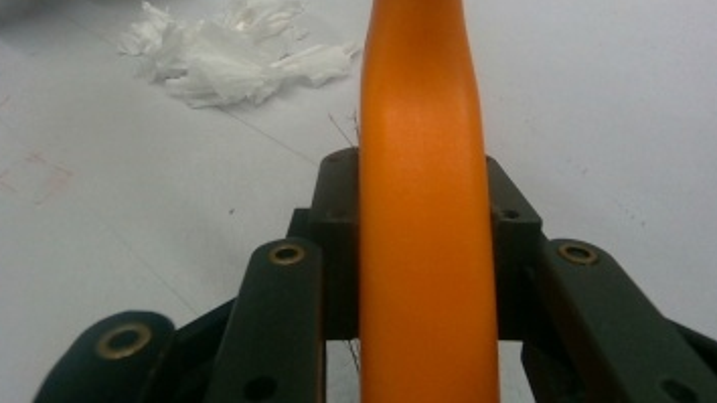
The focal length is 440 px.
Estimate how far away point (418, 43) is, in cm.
8.7
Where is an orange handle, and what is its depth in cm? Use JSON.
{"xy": [428, 270], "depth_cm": 7.2}
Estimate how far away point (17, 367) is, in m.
0.182
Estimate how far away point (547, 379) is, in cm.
6.9
